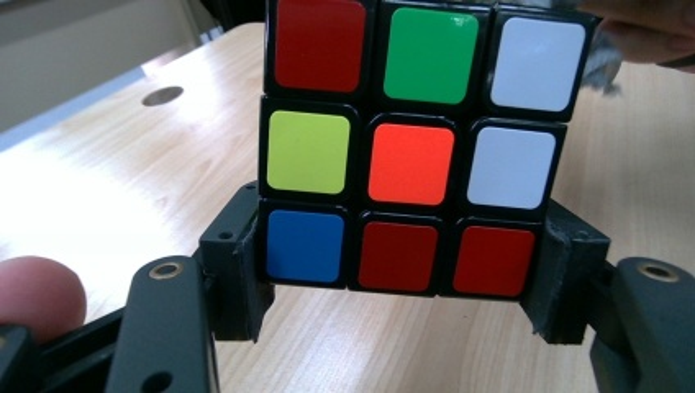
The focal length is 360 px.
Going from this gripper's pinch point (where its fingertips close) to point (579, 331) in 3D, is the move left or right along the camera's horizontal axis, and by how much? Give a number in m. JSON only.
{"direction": "right", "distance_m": 0.038}

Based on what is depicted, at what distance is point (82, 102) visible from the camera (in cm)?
137.2

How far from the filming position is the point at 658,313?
0.178 feet

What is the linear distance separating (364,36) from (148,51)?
6.010 ft

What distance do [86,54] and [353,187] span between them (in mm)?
1702

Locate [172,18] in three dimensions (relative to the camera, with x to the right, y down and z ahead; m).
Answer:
(-0.797, -0.815, 1.617)

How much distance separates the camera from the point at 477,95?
0.225 feet

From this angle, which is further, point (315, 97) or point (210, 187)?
point (210, 187)

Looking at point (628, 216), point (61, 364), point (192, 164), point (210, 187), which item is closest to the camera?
point (61, 364)

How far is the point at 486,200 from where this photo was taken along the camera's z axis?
0.246ft

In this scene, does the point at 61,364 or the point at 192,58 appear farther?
the point at 192,58

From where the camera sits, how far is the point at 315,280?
0.265 ft

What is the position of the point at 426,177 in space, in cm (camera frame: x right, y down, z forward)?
(1.7, -0.4, 7.4)

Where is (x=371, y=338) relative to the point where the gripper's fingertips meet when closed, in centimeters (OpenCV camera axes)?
(0.2, 5.9, 5.4)

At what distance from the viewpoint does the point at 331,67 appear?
6.7cm

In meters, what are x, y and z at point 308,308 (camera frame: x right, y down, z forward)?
(-0.020, 0.058, 0.183)

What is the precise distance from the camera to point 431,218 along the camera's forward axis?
0.076m

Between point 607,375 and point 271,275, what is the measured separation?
67 mm

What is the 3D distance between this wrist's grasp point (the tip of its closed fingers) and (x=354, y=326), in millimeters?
82

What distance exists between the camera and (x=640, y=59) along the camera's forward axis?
159mm

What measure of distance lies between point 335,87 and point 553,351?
0.151 m

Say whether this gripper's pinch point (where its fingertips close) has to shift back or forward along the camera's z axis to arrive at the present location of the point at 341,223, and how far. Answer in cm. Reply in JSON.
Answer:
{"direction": "back", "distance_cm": 3.7}

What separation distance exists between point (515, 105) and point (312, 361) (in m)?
0.142

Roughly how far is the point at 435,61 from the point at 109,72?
1749 millimetres

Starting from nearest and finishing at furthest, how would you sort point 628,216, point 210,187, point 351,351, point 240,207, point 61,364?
point 61,364 < point 240,207 < point 351,351 < point 628,216 < point 210,187

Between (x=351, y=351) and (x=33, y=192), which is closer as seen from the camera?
(x=351, y=351)

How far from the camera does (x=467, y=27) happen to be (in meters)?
0.064
